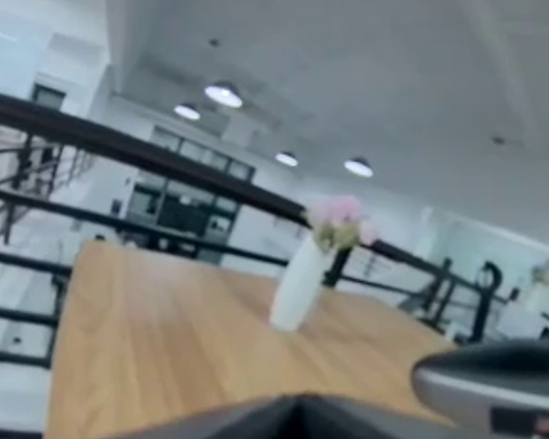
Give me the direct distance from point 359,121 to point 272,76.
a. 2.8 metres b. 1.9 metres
b
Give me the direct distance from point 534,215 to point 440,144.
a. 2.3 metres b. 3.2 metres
a
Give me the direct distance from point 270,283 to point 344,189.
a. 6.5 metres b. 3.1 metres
a
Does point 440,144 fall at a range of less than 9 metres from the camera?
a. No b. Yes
b
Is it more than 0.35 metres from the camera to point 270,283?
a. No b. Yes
b
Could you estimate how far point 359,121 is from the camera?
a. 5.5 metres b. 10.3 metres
a
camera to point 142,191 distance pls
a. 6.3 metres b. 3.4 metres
a
